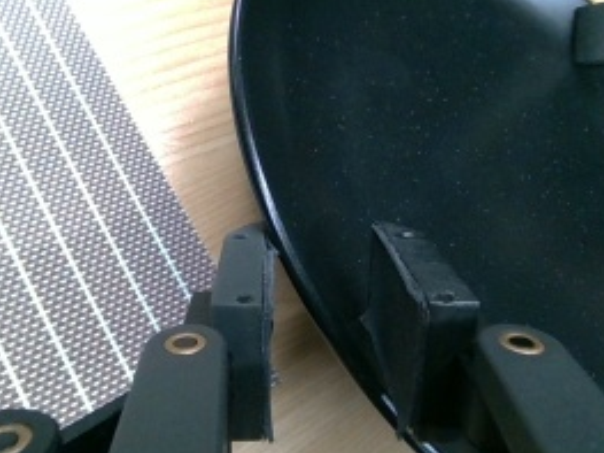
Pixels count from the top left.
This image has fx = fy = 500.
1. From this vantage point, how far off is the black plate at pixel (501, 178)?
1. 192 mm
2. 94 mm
1
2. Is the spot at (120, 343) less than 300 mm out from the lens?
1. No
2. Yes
2
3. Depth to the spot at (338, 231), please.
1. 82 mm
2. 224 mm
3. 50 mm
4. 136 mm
4
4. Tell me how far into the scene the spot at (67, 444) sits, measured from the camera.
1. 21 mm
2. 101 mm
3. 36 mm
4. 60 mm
4
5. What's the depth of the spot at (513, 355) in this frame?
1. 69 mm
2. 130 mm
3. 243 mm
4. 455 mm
1
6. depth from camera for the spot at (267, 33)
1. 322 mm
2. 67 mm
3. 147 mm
3
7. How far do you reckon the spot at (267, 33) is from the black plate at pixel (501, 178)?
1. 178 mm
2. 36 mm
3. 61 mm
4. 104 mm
4
